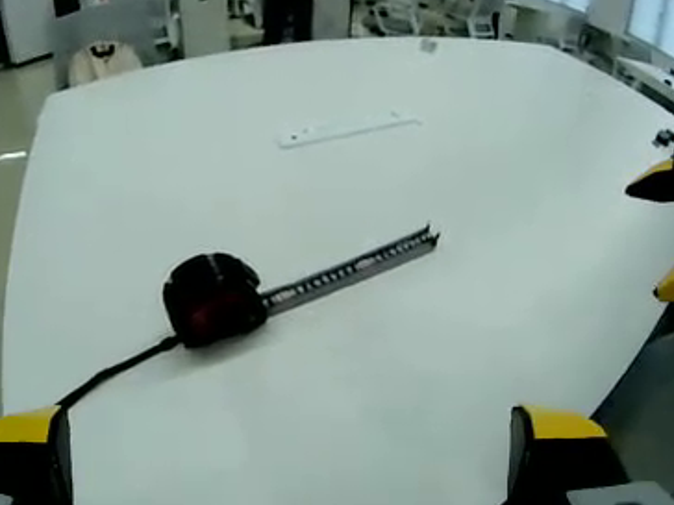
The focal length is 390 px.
> Who is nearer to the camera, the case near (x=215, y=296) or the spot at pixel (x=580, y=69)?
The case near (x=215, y=296)
> Farther one, the spot at pixel (x=100, y=272) or the spot at pixel (x=141, y=12)?
The spot at pixel (x=141, y=12)
> Tell me: the spot at pixel (x=310, y=433) or the spot at pixel (x=515, y=154), which is nearer the camera?
The spot at pixel (x=310, y=433)
> Need depth of the spot at pixel (x=137, y=84) from the camera. Give it in centimeters. No need to be exact.
Approx. 81 cm
> Give an estimate of the distance between the case near (x=215, y=296) and the spot at pixel (x=100, y=272). Give it in centimeters. No need to be exact.
Approx. 19 cm
